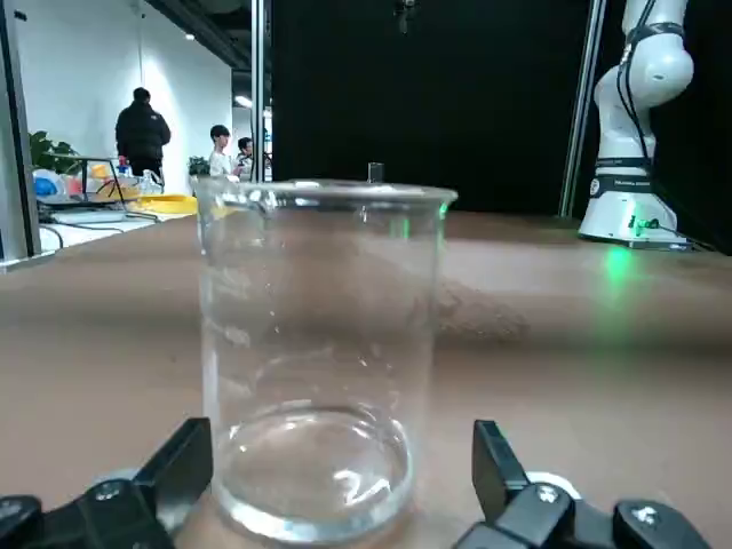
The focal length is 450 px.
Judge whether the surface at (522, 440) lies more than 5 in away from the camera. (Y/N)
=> Y.
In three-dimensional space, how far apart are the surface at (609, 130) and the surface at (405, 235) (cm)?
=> 99.7 cm.
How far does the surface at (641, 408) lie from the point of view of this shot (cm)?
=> 25.7 cm.
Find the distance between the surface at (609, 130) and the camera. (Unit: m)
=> 0.974 m.
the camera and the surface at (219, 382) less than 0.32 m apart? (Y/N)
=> Y.
